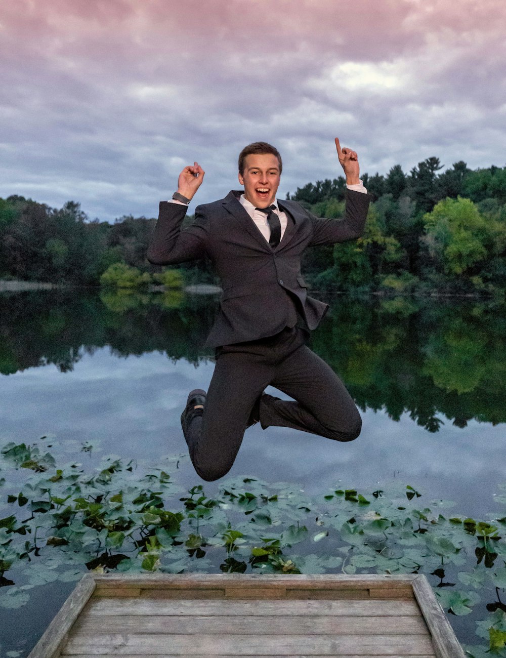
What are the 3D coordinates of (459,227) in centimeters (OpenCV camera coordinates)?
(1395, -688, 4088)

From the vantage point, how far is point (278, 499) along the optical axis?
4.84 meters

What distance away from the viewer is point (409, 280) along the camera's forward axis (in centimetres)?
4378

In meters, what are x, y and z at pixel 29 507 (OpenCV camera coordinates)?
(-1.72, 1.37, 4.64)

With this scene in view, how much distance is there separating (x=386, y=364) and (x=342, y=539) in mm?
8618

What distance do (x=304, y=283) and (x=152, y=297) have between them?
119ft

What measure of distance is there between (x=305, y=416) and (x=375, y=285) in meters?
43.1

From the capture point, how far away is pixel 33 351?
13.9m

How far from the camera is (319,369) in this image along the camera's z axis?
354 centimetres

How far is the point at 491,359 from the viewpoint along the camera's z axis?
12.9 metres

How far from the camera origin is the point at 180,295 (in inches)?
1679

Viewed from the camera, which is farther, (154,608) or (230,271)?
(230,271)

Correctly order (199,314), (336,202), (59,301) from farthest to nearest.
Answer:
(336,202)
(59,301)
(199,314)

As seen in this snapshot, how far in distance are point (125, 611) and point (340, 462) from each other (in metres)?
3.79

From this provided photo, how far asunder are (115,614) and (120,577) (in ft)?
0.73

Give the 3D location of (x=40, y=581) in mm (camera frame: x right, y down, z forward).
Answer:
(-1259, 1500, 3594)

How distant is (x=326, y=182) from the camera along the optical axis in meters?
58.2

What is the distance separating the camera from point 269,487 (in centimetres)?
518

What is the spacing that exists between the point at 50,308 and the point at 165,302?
736cm

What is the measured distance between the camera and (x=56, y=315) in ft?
77.9

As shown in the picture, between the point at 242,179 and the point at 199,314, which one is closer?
the point at 242,179

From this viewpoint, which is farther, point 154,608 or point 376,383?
point 376,383

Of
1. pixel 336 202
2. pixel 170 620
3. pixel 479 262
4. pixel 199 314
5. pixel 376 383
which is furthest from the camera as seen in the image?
pixel 336 202
